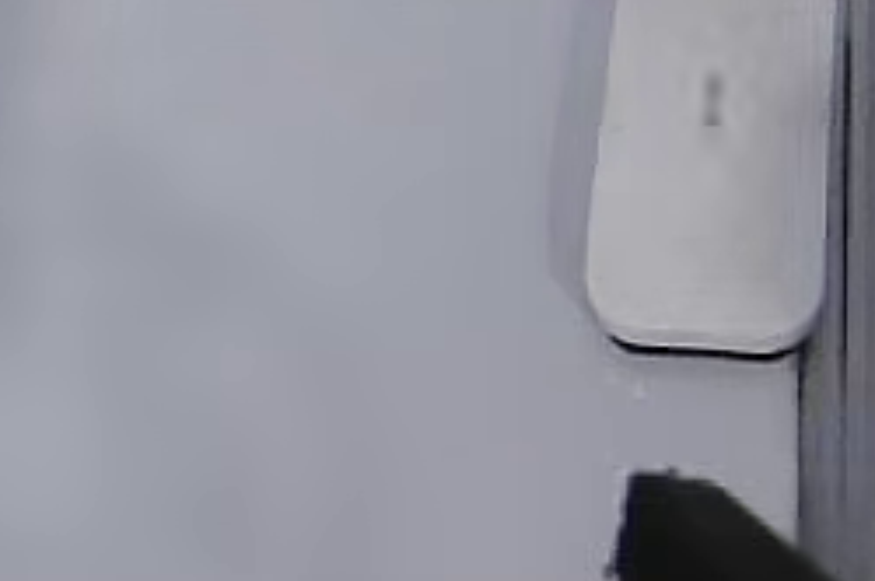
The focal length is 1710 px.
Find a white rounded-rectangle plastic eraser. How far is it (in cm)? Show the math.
Location: (705, 215)
Endpoints: (599, 143), (826, 155)
Size in the image = √((826 - 599)² + (155 - 143)²) = 227 px
Actual size ≈ 6.1 cm
Depth = focal length · actual size / size in the image = 1710 · 6.1 / 227 = 46.0 cm
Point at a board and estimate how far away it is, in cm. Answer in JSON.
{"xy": [36, 138], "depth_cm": 57.7}
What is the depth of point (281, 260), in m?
0.52
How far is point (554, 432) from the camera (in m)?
0.47
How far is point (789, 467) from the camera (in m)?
0.44
